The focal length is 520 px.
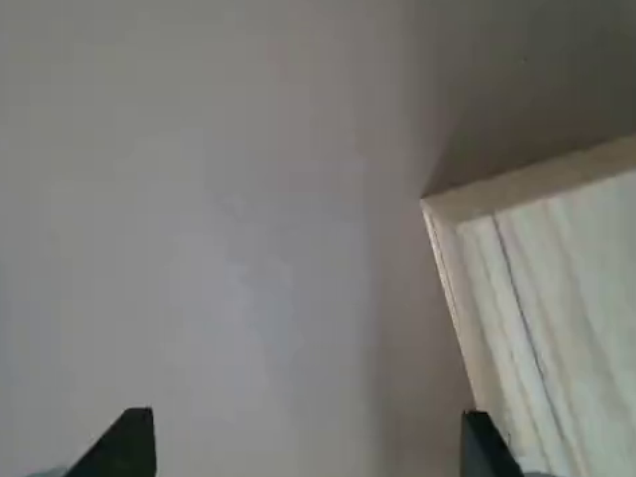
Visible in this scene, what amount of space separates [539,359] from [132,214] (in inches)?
17.85

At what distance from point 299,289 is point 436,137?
22.9 centimetres

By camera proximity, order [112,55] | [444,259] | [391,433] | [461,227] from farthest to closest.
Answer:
1. [391,433]
2. [112,55]
3. [444,259]
4. [461,227]

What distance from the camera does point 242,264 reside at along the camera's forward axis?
0.604 m

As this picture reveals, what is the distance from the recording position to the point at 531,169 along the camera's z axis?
530mm

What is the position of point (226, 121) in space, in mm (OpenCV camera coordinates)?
(-100, -128, 580)

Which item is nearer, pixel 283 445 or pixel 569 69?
pixel 569 69

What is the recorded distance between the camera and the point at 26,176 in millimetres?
606

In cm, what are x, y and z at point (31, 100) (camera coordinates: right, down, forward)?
(-31.8, -15.4, 59.2)

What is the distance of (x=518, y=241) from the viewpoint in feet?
1.237

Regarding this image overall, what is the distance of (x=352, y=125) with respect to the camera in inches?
22.48

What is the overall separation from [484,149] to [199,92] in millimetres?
318

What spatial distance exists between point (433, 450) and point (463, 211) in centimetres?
34.4

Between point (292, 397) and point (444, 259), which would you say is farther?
point (292, 397)

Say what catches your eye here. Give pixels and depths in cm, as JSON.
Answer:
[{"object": "cabinet", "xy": [617, 321], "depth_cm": 38.1}]

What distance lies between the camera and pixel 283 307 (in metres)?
0.608

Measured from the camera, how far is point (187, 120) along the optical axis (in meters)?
0.583

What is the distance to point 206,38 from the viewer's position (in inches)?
22.35
